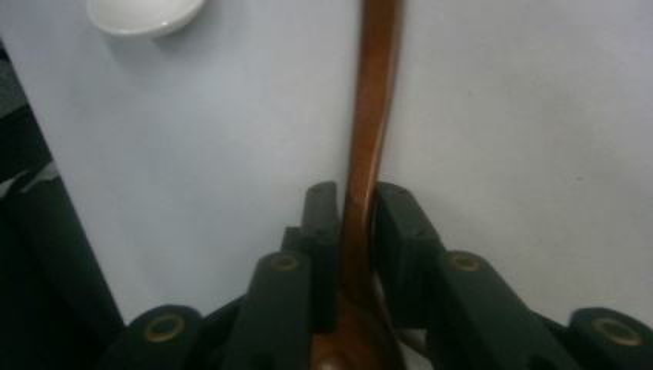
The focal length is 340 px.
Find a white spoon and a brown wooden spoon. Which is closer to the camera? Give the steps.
White spoon: at (128, 19), depth ~ 11.5 cm
Brown wooden spoon: at (361, 347), depth ~ 8.4 cm
Depths: 8.4 < 11.5
Closer to the camera: brown wooden spoon
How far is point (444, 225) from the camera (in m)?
0.110
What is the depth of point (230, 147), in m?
0.121
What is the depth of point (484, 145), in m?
0.113
